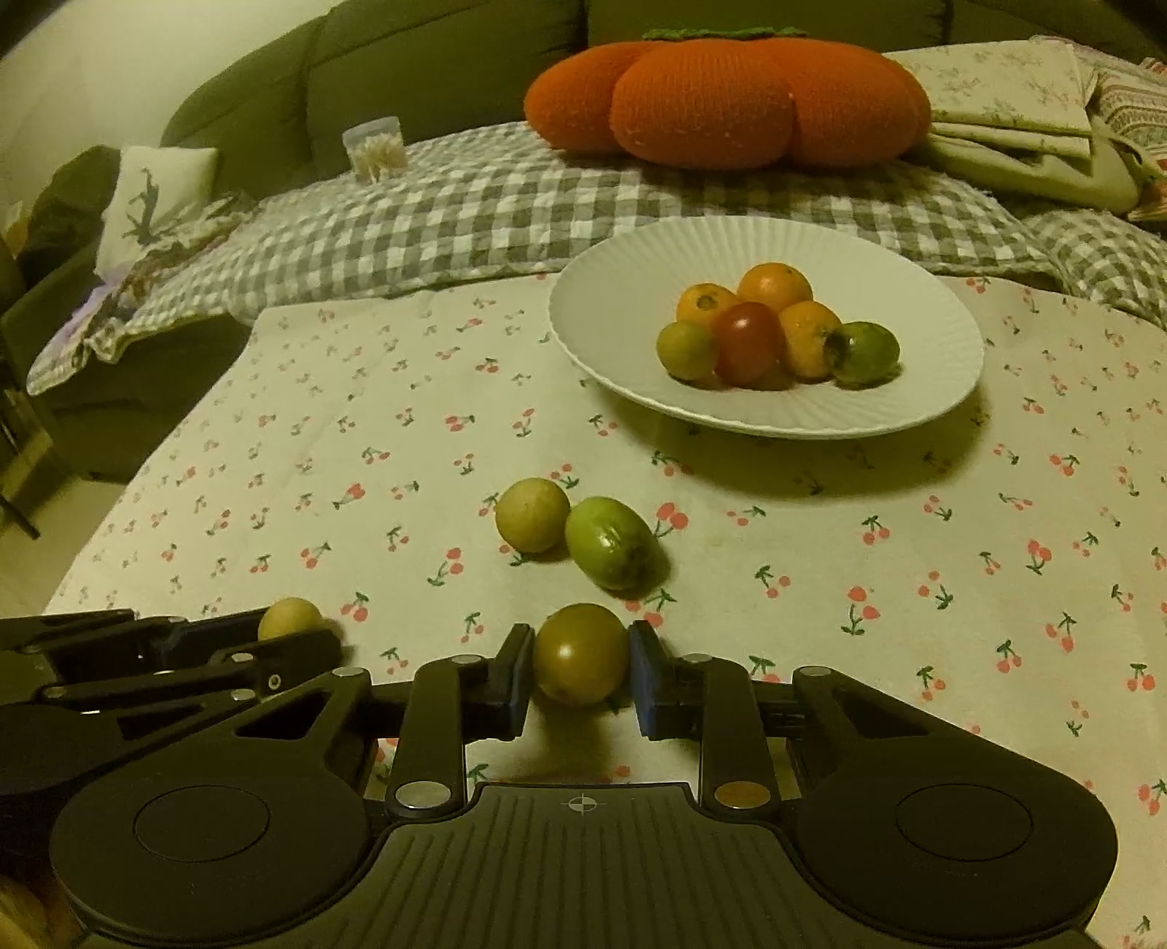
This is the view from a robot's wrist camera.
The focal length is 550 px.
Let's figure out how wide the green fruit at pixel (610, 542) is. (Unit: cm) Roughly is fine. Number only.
3
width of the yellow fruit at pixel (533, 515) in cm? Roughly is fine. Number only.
3
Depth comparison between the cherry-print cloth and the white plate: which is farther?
white plate
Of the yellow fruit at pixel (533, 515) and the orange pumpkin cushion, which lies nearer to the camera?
yellow fruit
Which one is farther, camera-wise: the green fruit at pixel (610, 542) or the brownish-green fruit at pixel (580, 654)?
green fruit
